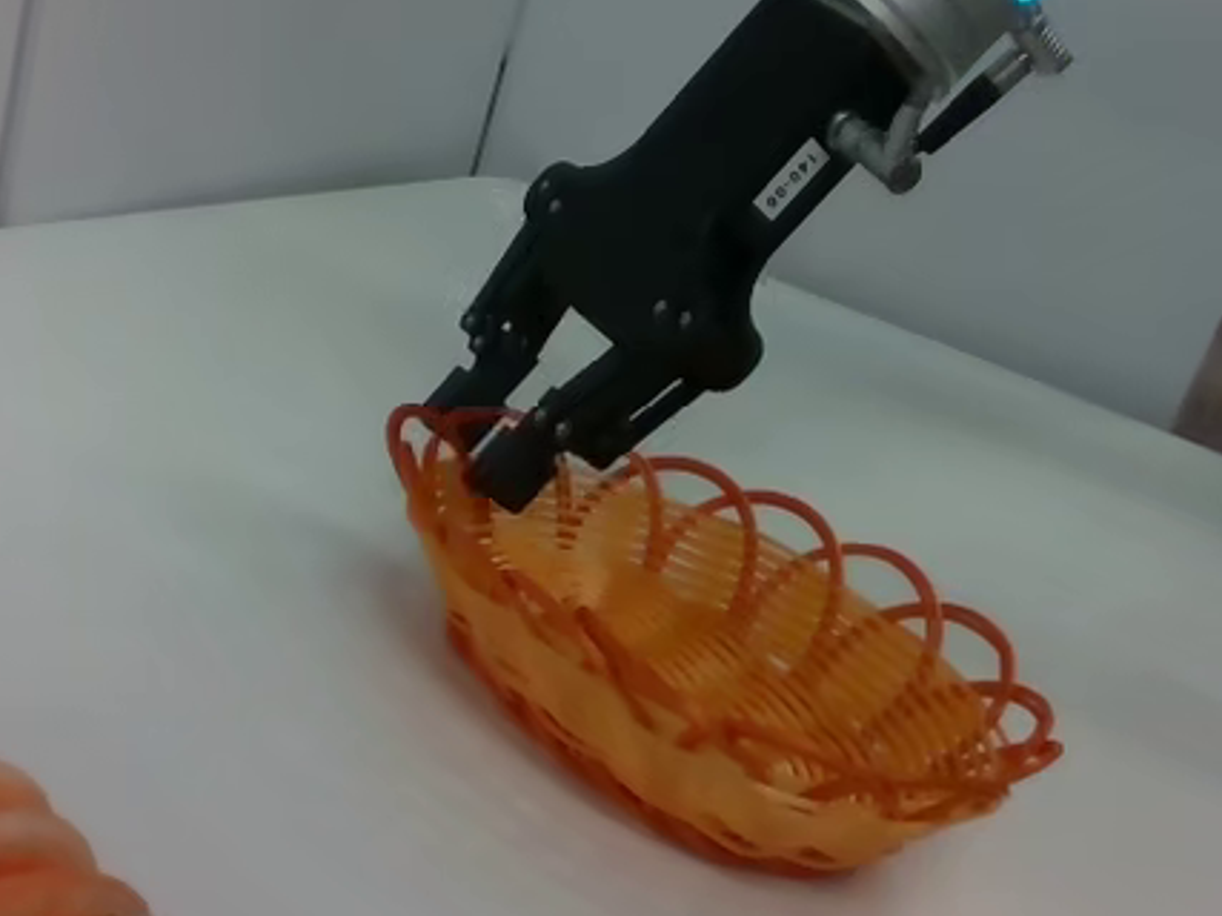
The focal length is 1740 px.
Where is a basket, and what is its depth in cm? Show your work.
Pixel: (877, 739)
Edge pixels: (408, 491), (994, 809)
Size in pixels = sqrt((994 - 408)^2 + (809 - 491)^2) = 667 px
Actual size: about 14.9 cm
Distance from the camera = focal length * actual size / size in pixels = 1740 * 14.9 / 667 = 38.9 cm
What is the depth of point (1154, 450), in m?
0.769
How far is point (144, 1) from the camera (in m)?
0.643
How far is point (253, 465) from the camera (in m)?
0.487
